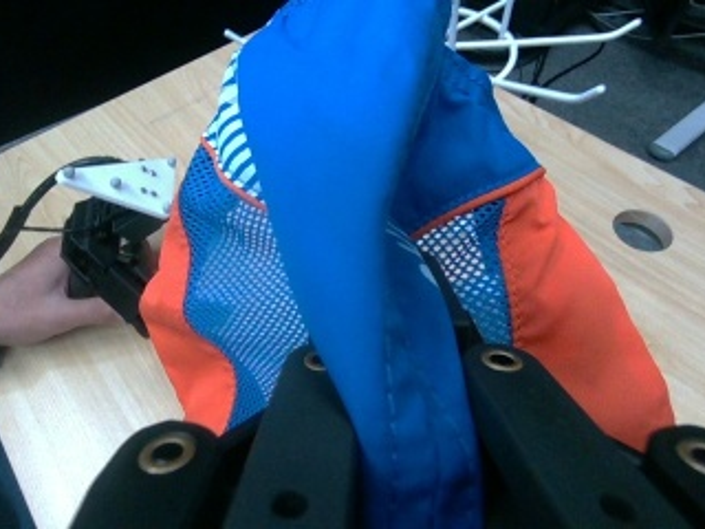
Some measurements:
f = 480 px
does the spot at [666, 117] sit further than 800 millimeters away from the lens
Yes
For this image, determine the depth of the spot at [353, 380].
68 millimeters
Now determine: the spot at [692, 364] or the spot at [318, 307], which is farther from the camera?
The spot at [692, 364]
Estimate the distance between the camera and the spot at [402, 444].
65 millimeters
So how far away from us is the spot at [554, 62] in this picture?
1652 millimeters
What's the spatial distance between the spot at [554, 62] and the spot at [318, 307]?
1859 millimeters
